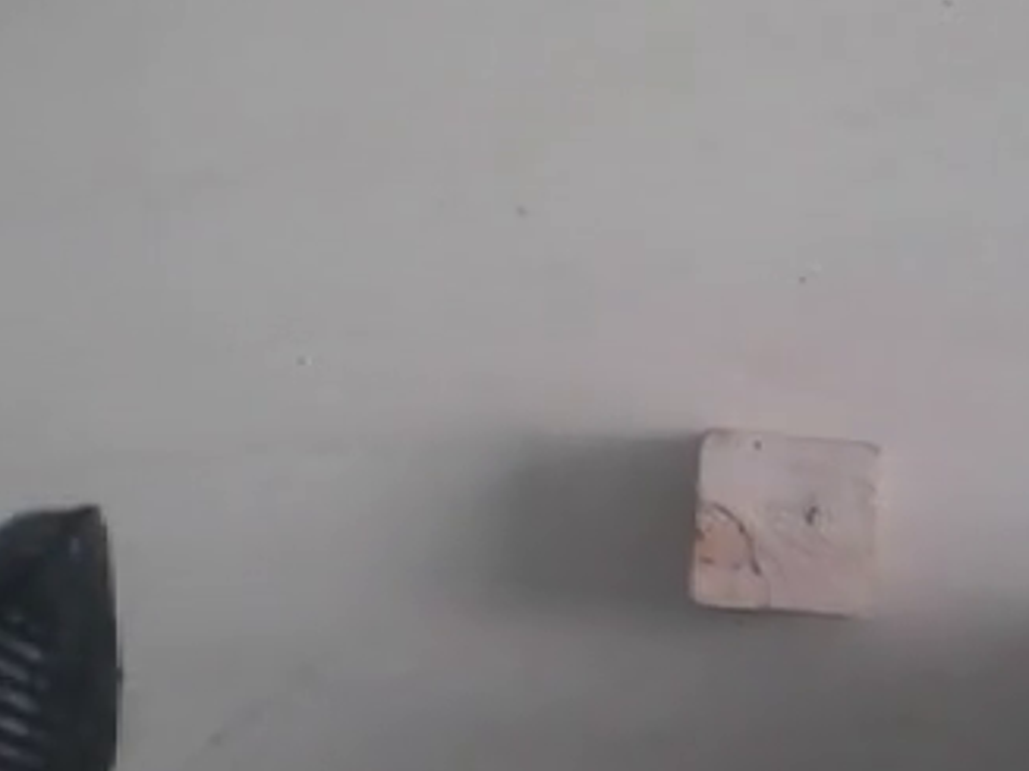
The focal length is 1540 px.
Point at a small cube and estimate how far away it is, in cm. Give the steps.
Position in the image: (788, 523)
Edge pixels: (695, 518), (877, 528)
Size in the image = √((877 - 695)² + (528 - 518)²) = 182 px
True size ≈ 4.0 cm
Distance from the camera = focal length · true size / size in the image = 1540 · 4.0 / 182 = 33.8 cm
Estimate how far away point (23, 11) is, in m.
0.439
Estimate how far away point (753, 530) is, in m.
0.345
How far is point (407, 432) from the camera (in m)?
0.400
